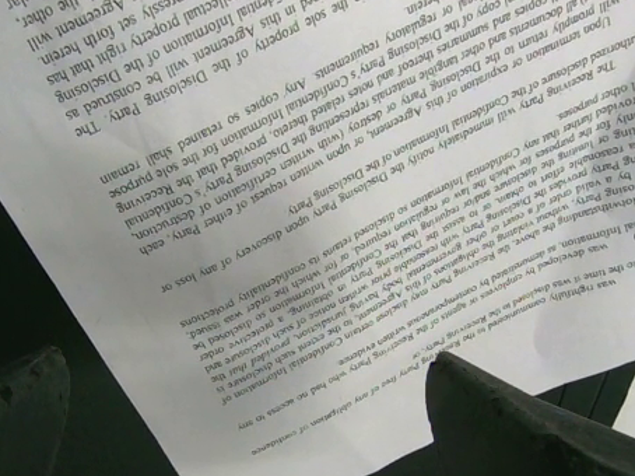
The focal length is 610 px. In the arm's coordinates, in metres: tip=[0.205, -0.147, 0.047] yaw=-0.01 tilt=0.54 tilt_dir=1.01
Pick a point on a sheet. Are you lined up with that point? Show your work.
Sheet: at (341, 157)
Where the gripper would land: (215, 309)
Gap right in the image ~ 0.037 m
Gap up in the image ~ 0.041 m
Image right, in the arm's axes = (cos(yaw), sin(yaw)) = (cos(-0.01), sin(-0.01)) = (1.000, -0.010)
Image up, in the arm's axes = (-sin(yaw), cos(yaw)) = (0.010, 1.000)
Move = gap right * image right + gap up * image up = 0.037 * (1.000, -0.010) + 0.041 * (0.010, 1.000) = (0.037, 0.041) m
Goal = tip + move = (0.205, -0.147) + (0.037, 0.041) = (0.242, -0.106) m
Distance to move = sqrt(0.037**2 + 0.041**2) = 0.055 m
Lined up (within 0.02 m)? 0.055 >= 0.02, so no
